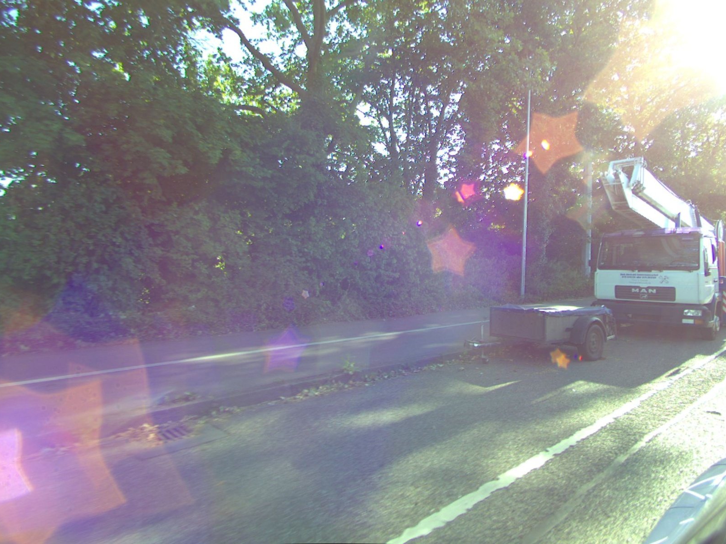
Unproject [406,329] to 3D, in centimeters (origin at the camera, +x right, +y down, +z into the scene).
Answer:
(89, 116, 952)

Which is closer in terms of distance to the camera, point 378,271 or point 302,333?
point 302,333

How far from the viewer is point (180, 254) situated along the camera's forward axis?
822cm

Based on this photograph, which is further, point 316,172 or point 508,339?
point 316,172

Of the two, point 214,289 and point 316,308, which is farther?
point 316,308

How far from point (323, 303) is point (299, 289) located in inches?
28.7

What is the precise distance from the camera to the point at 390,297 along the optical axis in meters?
11.9

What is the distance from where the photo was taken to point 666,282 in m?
10.2

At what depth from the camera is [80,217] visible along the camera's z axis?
6.99 meters

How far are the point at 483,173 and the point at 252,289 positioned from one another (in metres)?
25.3

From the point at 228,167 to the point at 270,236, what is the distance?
1.96 m

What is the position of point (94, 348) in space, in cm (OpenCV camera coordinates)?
(-404, 111, 655)

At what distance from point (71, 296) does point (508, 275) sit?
46.6 feet

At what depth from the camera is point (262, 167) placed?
10183 millimetres

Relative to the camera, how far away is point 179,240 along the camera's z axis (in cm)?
824

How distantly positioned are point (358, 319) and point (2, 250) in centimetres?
680

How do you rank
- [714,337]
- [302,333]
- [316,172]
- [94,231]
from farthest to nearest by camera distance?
[714,337]
[316,172]
[302,333]
[94,231]

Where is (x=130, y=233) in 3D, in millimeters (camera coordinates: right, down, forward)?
(-3954, -634, 7448)

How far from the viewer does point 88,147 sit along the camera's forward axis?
808 cm

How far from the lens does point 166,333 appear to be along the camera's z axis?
7.55 meters

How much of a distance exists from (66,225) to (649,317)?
11944mm

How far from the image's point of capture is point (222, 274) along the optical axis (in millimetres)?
9138

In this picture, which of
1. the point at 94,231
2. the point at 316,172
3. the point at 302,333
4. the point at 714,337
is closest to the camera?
the point at 94,231
